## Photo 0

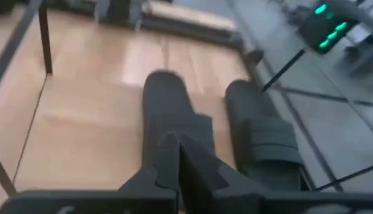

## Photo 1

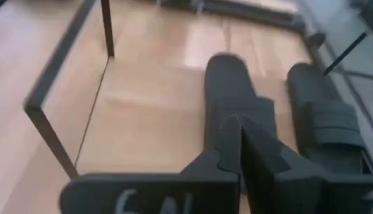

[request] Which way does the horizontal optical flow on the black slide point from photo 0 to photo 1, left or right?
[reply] right
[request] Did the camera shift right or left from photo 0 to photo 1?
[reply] left
